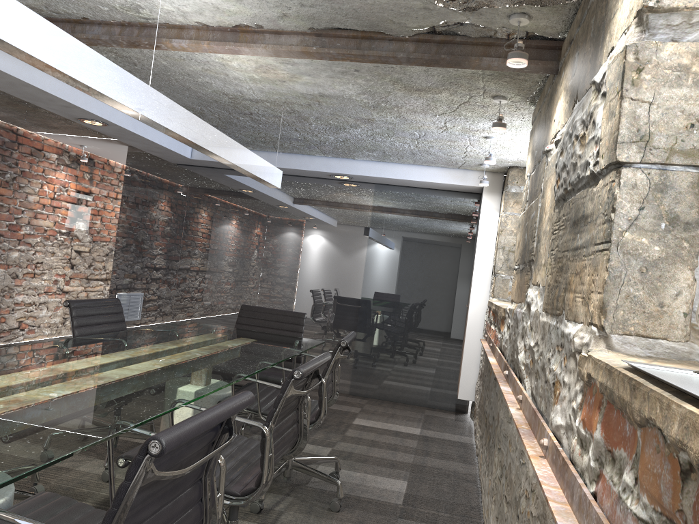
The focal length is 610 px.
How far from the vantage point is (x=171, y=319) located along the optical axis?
19.9ft

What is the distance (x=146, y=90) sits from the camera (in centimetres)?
217

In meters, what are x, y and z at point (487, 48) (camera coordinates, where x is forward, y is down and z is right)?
(2.46, -0.87, 0.56)

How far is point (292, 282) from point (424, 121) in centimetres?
255

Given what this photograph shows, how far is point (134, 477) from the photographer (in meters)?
1.07

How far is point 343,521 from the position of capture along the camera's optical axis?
9.25 feet

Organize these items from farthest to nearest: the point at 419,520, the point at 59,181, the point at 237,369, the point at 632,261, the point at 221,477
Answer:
the point at 59,181
the point at 419,520
the point at 237,369
the point at 221,477
the point at 632,261

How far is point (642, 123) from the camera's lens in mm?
1179

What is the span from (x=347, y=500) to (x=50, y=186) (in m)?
3.74

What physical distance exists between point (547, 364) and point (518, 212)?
10.8ft

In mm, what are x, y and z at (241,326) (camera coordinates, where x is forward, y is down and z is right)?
(4173, 445, -741)

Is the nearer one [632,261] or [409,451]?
[632,261]

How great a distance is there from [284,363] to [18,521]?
307 centimetres

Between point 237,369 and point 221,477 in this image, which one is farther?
point 237,369

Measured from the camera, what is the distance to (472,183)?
17.0 ft

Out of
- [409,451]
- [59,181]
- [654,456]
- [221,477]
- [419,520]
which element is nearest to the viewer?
[654,456]

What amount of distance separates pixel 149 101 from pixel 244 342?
1.47 meters

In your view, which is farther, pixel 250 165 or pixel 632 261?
pixel 250 165

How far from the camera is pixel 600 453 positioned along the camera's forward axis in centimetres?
102

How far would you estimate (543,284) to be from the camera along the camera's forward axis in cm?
205

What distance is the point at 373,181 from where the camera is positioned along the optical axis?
18.5 ft

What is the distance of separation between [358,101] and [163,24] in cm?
122

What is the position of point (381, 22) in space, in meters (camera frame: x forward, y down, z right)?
(2.39, -0.94, 0.13)
